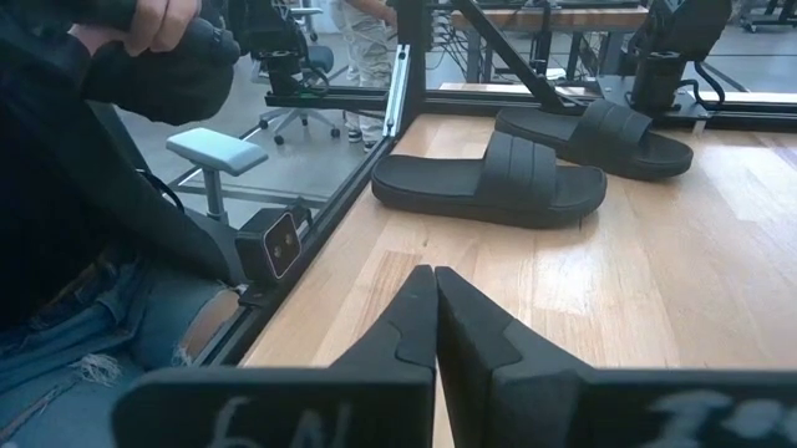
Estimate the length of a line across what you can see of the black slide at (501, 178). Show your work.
Actual size ≈ 23.1 cm
Endpoints: (380, 161), (605, 193)
Size in pixels = sqrt((605 - 380)^2 + (193 - 161)^2) = 227 px
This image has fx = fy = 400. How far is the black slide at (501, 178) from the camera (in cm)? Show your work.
Depth = focal length * actual size / size in pixels = 400 * 23.1 / 227 = 40.7 cm
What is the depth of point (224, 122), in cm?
302.7
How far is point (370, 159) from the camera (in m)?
0.543
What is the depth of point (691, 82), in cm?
53.9
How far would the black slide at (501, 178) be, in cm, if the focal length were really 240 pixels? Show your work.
Depth = focal length * actual size / size in pixels = 240 * 23.1 / 227 = 24.4 cm
